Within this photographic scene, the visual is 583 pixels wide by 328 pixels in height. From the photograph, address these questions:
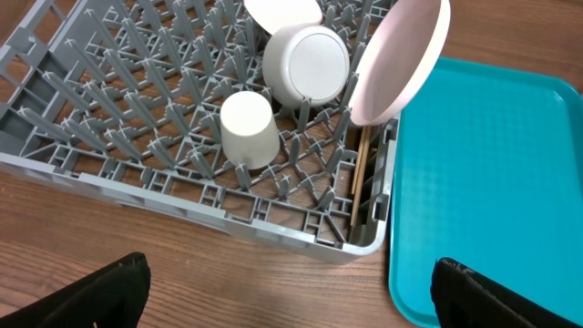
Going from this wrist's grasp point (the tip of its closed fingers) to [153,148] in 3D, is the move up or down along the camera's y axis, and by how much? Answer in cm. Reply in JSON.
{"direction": "up", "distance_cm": 5.2}

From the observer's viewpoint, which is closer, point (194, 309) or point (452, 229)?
point (194, 309)

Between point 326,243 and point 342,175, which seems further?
point 342,175

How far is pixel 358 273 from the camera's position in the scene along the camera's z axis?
0.387m

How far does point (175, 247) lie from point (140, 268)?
323 millimetres

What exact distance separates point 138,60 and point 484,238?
0.576 m

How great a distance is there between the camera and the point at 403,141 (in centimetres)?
45.2

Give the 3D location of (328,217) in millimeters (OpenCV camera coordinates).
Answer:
(48, 70, 397)

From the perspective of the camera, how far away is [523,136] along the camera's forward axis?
46.7cm

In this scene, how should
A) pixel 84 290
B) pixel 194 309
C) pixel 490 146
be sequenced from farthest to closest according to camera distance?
pixel 490 146
pixel 194 309
pixel 84 290

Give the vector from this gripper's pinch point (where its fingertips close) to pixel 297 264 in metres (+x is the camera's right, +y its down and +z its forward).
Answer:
(0.007, 0.097, 0.291)

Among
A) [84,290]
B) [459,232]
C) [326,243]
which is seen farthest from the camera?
[459,232]

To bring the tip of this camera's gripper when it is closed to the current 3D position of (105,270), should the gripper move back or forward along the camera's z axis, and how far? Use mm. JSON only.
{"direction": "back", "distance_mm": 17}

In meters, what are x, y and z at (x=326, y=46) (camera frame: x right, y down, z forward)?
(0.041, -0.144, 0.360)

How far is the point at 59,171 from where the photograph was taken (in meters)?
0.309

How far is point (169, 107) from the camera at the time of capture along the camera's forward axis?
351 millimetres

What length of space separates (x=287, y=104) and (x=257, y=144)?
0.086m

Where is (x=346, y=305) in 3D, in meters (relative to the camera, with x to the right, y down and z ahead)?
(0.068, 0.179, 0.375)

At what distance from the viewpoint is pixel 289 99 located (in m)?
0.379

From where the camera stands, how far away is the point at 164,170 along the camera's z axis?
399 mm

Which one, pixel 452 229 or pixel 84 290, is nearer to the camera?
pixel 84 290

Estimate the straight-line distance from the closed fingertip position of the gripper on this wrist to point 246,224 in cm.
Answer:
21.0

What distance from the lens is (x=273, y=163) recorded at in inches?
16.80

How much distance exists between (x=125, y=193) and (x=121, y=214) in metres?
0.110

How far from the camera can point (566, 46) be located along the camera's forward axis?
539 mm

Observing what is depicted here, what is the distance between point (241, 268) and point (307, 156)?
17.8 cm

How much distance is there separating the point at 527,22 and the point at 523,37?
1.65 inches
